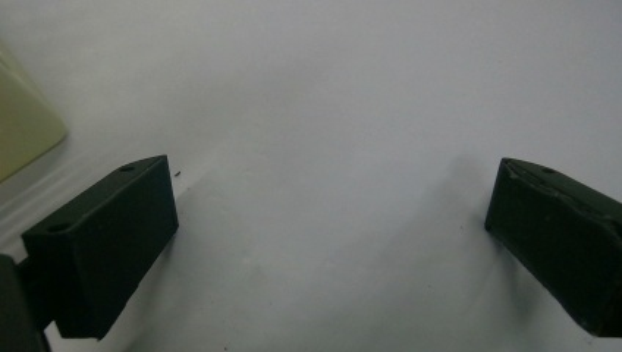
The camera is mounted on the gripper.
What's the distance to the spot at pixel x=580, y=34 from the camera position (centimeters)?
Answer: The range from the camera to the spot at pixel x=580, y=34 is 13.3 centimeters.
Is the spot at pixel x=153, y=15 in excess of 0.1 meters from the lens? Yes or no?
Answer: Yes
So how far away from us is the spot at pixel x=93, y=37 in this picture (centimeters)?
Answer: The range from the camera to the spot at pixel x=93, y=37 is 12.7 centimeters.
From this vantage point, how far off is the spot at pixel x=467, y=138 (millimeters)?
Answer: From the viewpoint of this photo, the spot at pixel x=467, y=138 is 110 millimeters away.
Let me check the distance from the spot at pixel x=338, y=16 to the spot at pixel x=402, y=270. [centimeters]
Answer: distance from the spot at pixel x=338, y=16 to the spot at pixel x=402, y=270 is roughly 10.5 centimeters
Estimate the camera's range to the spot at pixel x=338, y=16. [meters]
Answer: The estimated depth of the spot at pixel x=338, y=16 from the camera is 0.135 meters.
